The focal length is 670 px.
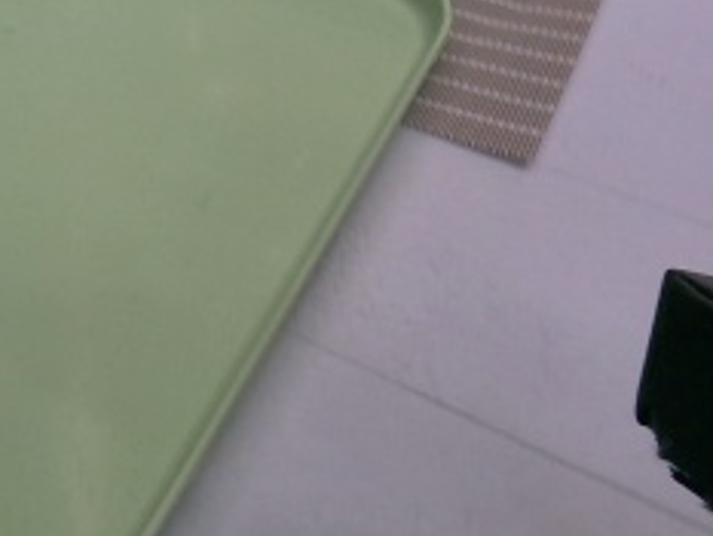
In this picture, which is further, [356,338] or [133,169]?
[133,169]

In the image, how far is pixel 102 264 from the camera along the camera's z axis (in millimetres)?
203

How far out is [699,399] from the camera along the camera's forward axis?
0.296 feet

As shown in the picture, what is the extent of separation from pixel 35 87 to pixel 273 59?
0.093 meters

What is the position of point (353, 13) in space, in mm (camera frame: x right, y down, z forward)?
(-2, -100, 263)

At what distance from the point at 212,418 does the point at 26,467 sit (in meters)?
0.054

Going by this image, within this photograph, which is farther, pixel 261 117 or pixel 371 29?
pixel 371 29

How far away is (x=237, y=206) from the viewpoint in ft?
0.710

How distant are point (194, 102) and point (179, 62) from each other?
0.88 inches

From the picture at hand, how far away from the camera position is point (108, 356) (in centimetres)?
18.8

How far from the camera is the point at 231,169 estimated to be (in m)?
0.224

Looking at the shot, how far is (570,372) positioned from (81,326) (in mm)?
143

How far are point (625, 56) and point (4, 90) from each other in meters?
0.235

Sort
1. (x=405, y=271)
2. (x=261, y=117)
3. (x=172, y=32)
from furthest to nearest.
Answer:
(x=172, y=32) > (x=261, y=117) > (x=405, y=271)

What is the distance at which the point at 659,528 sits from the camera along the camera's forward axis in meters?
0.179

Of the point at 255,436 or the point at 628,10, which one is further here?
the point at 628,10

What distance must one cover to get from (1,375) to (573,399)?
16.3cm

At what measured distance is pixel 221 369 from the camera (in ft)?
0.619

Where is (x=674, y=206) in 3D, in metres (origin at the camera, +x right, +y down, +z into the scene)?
(0.099, -0.020, 0.229)

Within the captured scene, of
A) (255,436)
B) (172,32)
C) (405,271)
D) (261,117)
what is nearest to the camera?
(255,436)

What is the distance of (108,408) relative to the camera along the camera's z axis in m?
0.181

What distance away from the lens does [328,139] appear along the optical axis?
23.2 cm

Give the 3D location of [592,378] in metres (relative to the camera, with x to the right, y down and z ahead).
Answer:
(0.064, 0.030, 0.198)
